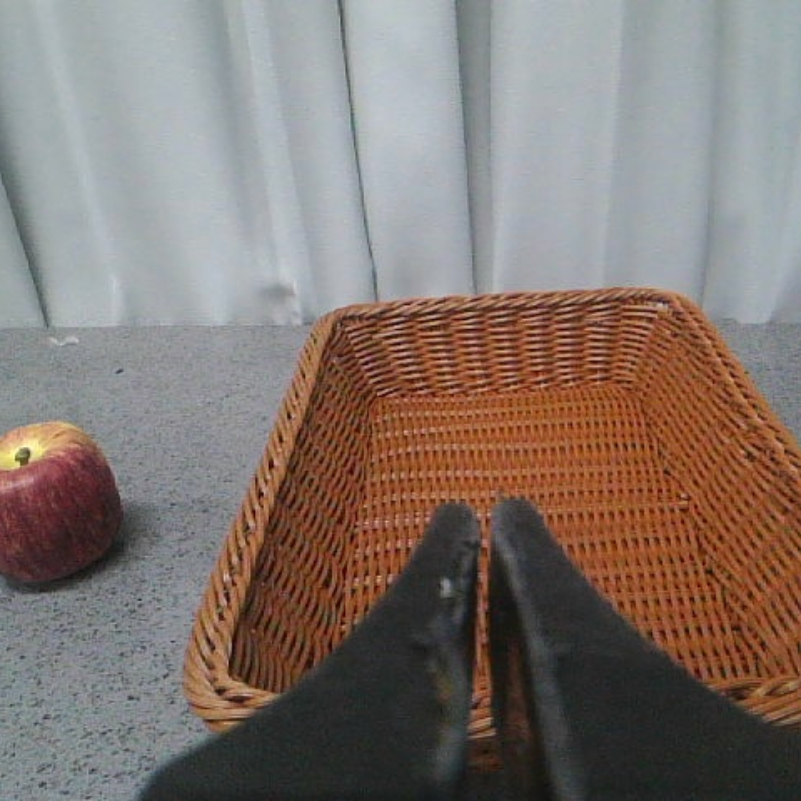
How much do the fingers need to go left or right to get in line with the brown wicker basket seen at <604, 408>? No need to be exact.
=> right by 3 in
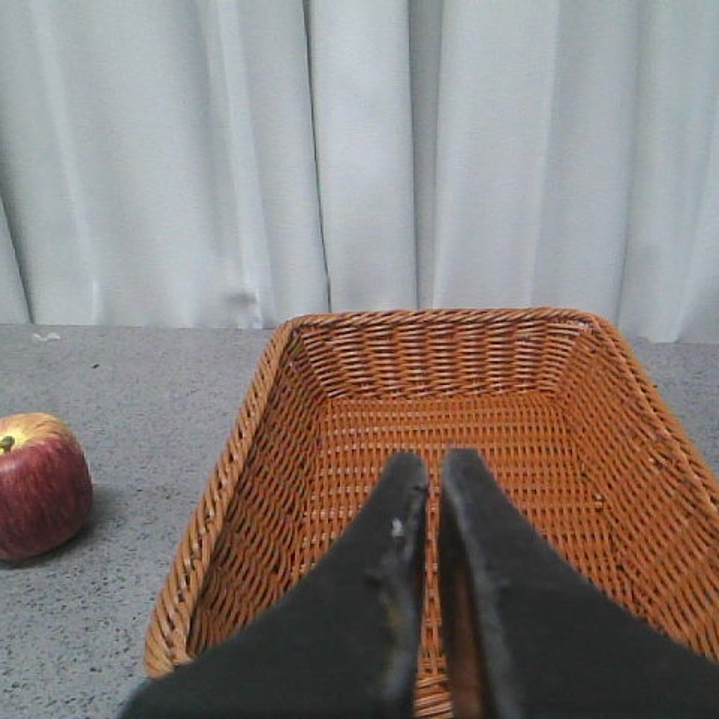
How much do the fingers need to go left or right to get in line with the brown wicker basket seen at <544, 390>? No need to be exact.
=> right by 4 in
